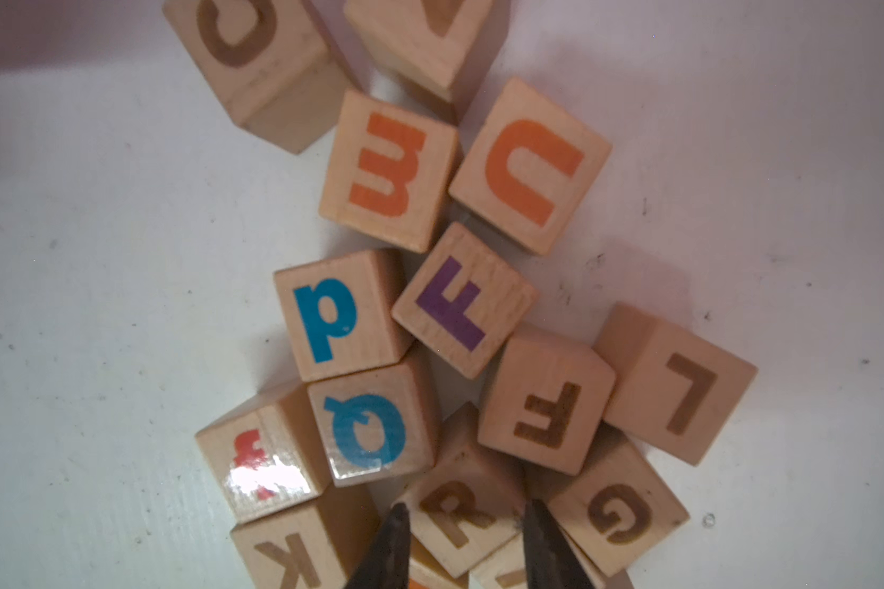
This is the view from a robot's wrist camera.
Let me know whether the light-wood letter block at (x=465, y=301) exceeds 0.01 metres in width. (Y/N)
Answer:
Y
